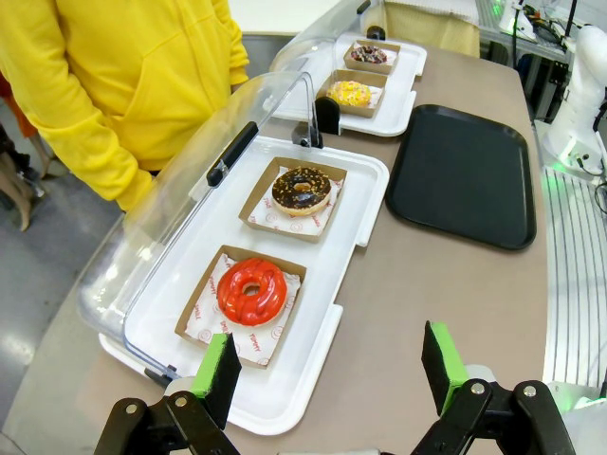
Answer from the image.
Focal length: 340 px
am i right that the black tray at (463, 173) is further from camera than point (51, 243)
no
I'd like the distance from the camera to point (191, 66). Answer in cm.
Somewhere near 56.1 cm.
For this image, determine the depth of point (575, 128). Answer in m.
About 0.681 m.
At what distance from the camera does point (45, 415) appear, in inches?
46.8 in from the camera.
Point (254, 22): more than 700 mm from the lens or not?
yes
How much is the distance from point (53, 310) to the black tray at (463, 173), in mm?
~2040 mm
